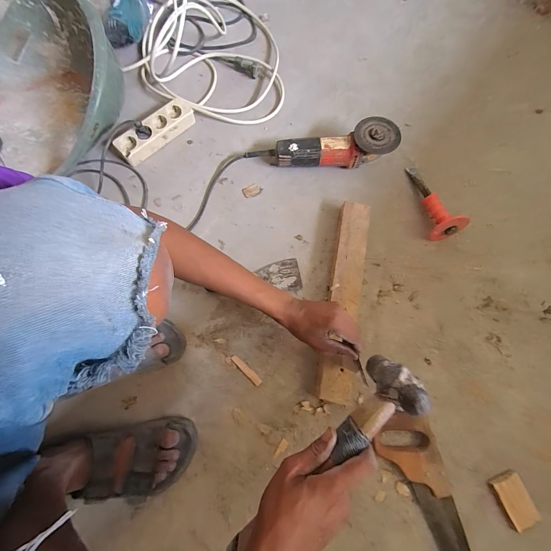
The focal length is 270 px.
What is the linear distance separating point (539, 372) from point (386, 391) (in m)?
0.483

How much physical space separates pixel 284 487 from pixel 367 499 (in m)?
0.308

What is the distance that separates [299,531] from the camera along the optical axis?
0.789 ft

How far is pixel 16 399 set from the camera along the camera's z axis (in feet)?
0.469

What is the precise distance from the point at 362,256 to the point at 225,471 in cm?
48.0

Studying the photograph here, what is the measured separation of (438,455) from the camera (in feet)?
1.496

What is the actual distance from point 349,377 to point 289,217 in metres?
0.361

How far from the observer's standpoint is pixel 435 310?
557 mm

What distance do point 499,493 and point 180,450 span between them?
1.802ft

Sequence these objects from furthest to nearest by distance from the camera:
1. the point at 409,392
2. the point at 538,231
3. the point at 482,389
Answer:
the point at 538,231, the point at 482,389, the point at 409,392

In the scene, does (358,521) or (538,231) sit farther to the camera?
(538,231)

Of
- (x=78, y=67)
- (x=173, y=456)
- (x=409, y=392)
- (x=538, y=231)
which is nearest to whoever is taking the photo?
(x=409, y=392)

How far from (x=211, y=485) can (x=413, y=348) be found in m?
0.456

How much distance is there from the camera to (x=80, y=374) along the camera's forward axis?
16.9 centimetres

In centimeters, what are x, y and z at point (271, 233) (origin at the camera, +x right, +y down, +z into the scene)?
(-1.0, -9.5, 60.5)

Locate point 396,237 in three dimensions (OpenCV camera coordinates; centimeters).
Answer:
(27.7, -8.6, 60.5)

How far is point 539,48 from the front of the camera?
0.771m

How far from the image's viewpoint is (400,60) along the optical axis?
74.3 cm

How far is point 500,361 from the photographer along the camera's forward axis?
53.0 cm

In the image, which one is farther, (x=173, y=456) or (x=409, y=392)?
(x=173, y=456)

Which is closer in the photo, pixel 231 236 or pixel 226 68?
pixel 231 236

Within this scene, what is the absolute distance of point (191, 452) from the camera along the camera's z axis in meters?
0.459

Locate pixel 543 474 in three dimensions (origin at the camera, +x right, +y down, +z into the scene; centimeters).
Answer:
(47.7, 35.5, 47.4)
